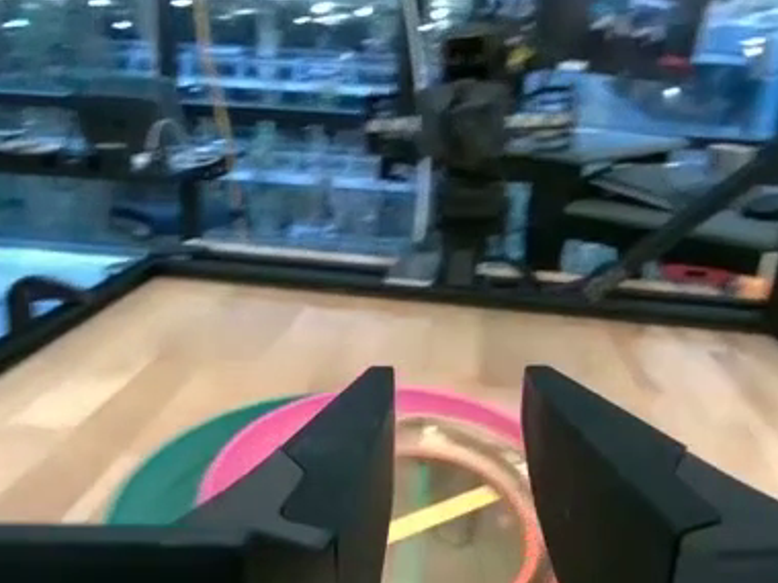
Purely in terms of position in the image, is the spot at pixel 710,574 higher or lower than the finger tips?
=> Lower.
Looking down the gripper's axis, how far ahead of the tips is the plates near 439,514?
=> 0.181 metres.
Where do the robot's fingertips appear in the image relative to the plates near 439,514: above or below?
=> Above.
